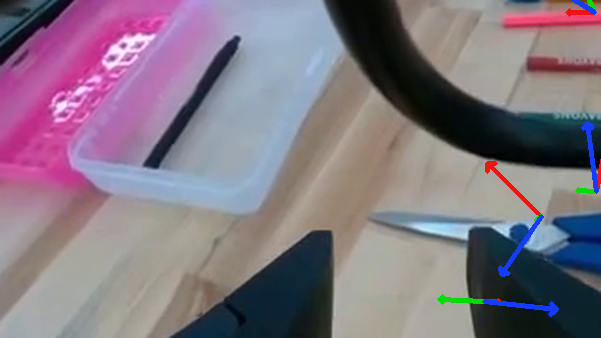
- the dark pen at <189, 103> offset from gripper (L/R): left by 12.4 centimeters
